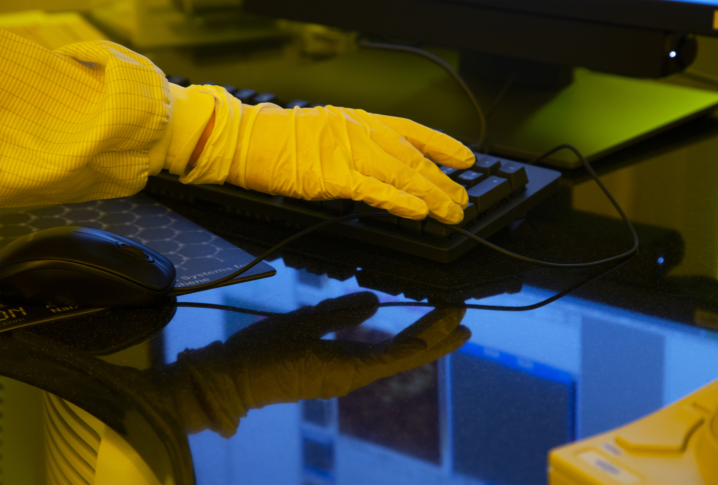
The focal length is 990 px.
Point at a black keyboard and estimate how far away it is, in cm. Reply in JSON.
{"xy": [398, 235], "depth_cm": 75.9}
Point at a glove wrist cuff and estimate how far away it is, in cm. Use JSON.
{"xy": [186, 124], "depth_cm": 75.4}
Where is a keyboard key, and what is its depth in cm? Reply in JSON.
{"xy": [489, 192], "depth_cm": 77.7}
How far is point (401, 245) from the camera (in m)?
0.758
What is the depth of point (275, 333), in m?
0.679
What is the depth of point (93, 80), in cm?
72.4
